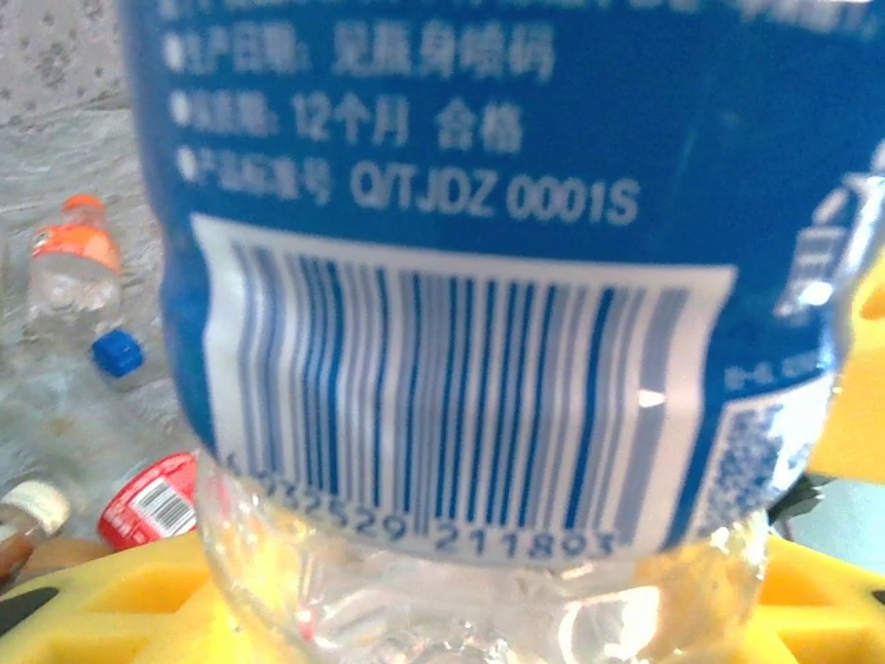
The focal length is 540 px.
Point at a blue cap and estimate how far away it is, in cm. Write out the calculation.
Position in the image: (118, 356)
Endpoints: (96, 365), (137, 342)
Size in pixels = √((137 − 96)² + (365 − 342)²) = 47 px
True size ≈ 3.1 cm
Depth = focal length × true size ÷ size in pixels = 540 × 3.1 ÷ 47 = 35.6 cm
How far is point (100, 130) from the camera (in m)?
0.580
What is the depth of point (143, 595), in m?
0.065
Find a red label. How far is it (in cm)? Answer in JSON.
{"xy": [152, 511], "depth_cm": 28.3}
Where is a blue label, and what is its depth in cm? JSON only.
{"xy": [515, 262], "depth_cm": 5.0}
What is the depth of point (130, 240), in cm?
48.7
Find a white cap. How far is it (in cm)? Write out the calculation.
Position in the image: (35, 497)
Endpoints: (16, 487), (65, 520)
Size in pixels = √((65 − 16)² + (520 − 487)²) = 59 px
True size ≈ 3.1 cm
Depth = focal length × true size ÷ size in pixels = 540 × 3.1 ÷ 59 = 28.4 cm
